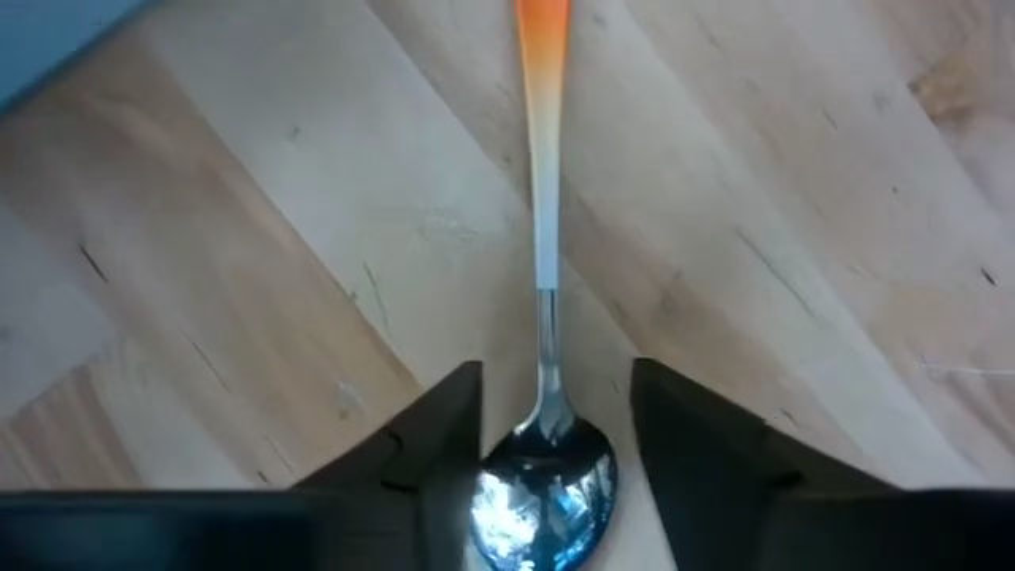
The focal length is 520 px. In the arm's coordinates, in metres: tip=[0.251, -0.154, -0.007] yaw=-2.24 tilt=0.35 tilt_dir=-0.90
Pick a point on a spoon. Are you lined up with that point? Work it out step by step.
Spoon: at (546, 318)
Where the gripper would land: (555, 375)
Gap right in the image ≈ -0.001 m
Gap up in the image ≈ 0.013 m
Image right, in the arm's axes = (cos(yaw), sin(yaw)) = (cos(-2.24), sin(-2.24)) = (-0.620, -0.784)
Image up, in the arm's axes = (-sin(yaw), cos(yaw)) = (0.784, -0.620)
Move = gap right × image right + gap up × image up = -0.001 × (-0.620, -0.784) + 0.013 × (0.784, -0.620) = (0.011, -0.007) m
Goal = tip + move = (0.251, -0.154) + (0.011, -0.007) = (0.262, -0.161) m
Distance to move = √(0.011² + (-0.007)²) = 0.013 m
Lined up (within 0.02 m)? 0.013 < 0.02, so yes
